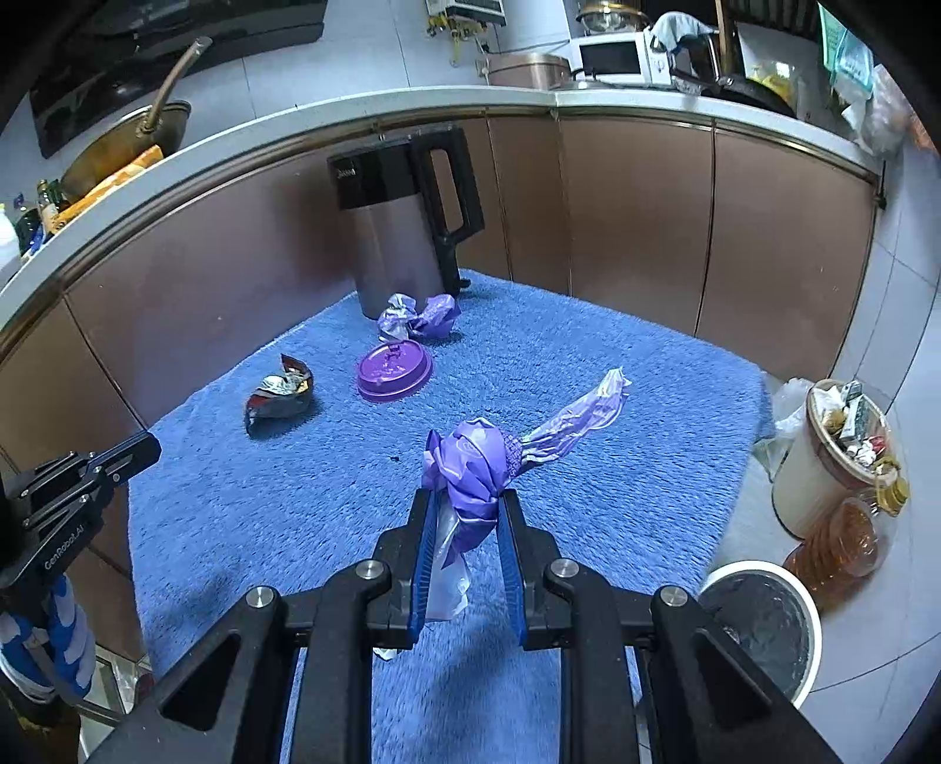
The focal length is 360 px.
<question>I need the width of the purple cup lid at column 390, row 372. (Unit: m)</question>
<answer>0.08</answer>
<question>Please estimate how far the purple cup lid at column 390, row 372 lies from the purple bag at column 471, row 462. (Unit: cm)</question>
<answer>26</answer>
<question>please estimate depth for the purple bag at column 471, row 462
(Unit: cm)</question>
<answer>11</answer>
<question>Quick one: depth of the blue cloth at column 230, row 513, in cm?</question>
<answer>27</answer>
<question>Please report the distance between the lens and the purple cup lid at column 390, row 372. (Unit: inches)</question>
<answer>14</answer>
